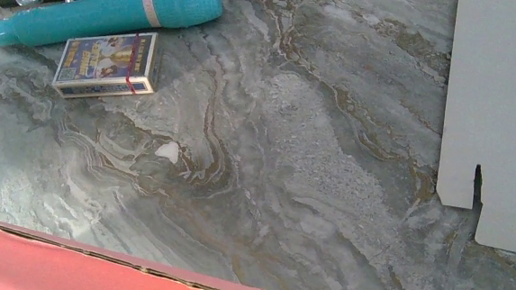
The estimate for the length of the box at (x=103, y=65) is 92 mm.
